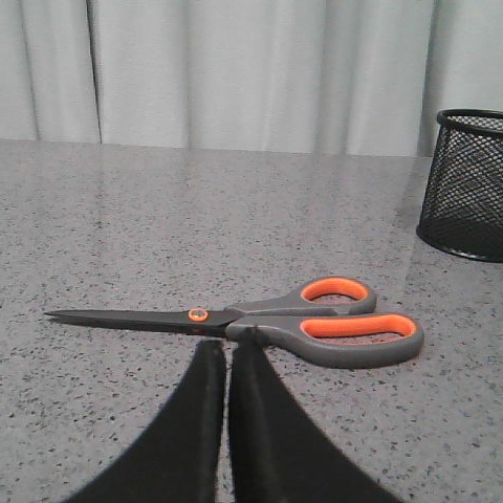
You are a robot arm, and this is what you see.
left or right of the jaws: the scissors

right

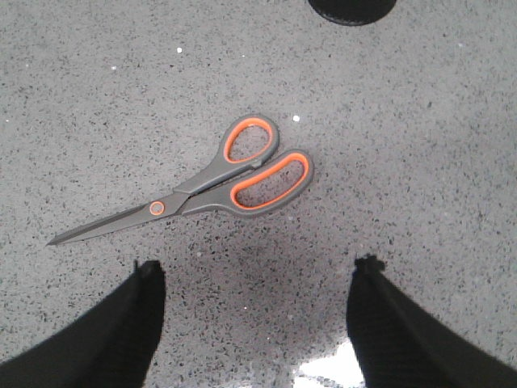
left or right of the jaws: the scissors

left

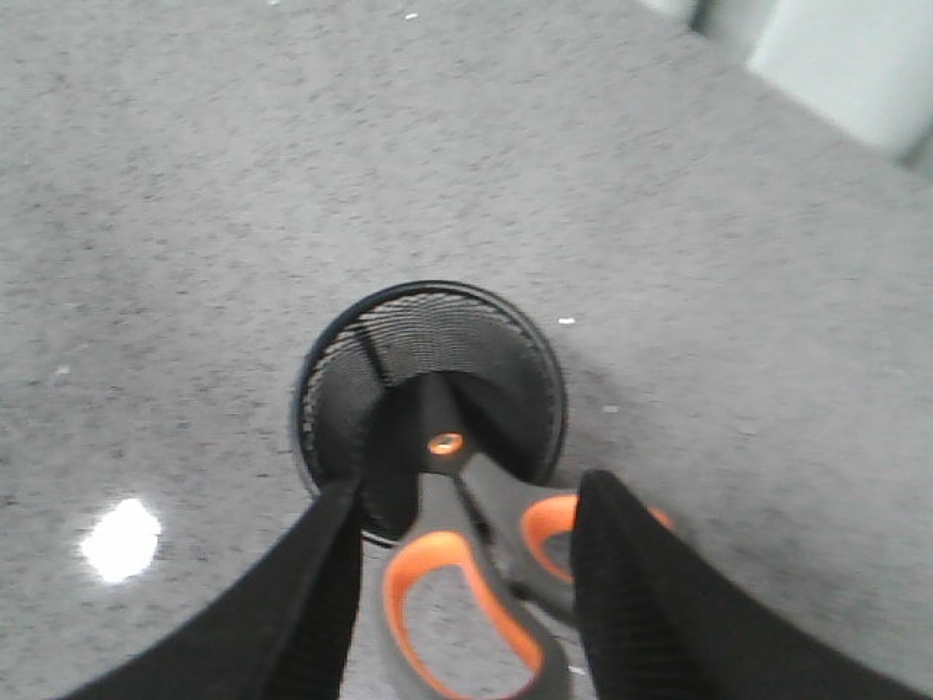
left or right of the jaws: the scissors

right

